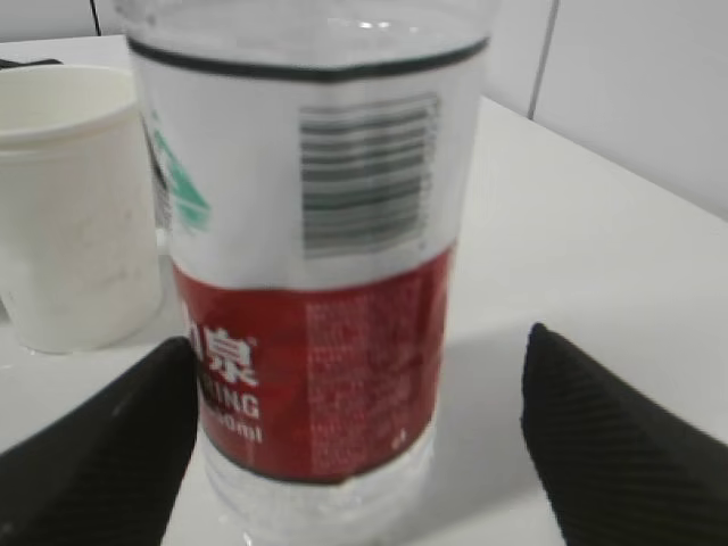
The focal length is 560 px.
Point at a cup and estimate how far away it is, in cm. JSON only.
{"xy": [59, 283], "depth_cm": 20.0}
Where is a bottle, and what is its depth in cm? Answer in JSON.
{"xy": [312, 122], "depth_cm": 8.4}
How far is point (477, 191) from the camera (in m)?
0.345
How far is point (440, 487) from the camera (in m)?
0.166
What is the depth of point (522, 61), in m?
0.450
